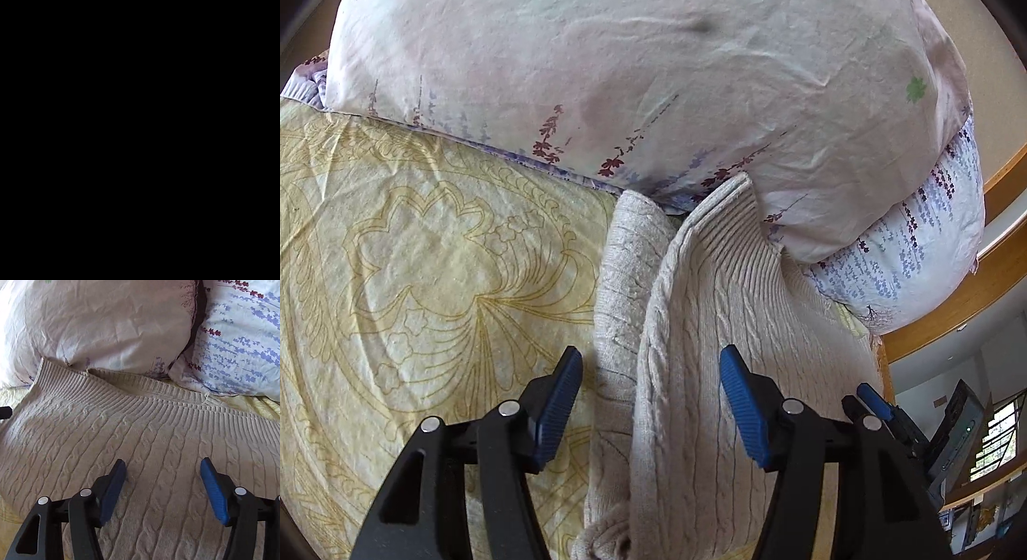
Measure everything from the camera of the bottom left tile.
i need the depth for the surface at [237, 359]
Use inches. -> 6.9 inches
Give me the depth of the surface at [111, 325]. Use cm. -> 17.6 centimeters
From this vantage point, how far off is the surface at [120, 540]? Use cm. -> 8.1 centimeters
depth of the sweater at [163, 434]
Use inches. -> 6.0 inches
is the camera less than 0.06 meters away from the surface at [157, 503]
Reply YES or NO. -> NO
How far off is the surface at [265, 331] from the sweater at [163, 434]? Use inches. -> 7.5 inches
